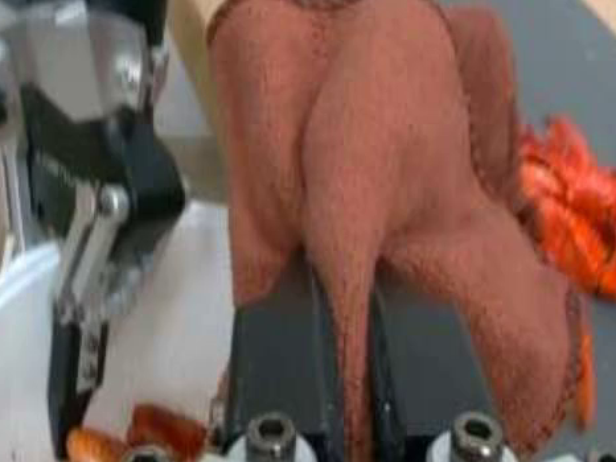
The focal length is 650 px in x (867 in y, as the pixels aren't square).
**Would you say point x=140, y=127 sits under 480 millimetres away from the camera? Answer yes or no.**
Yes

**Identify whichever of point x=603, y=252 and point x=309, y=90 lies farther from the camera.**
Point x=603, y=252

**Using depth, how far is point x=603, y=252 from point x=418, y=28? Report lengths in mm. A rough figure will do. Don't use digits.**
Two hundred eighteen millimetres

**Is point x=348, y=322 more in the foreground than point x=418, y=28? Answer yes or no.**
Yes

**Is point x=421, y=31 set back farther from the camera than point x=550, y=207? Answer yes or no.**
No

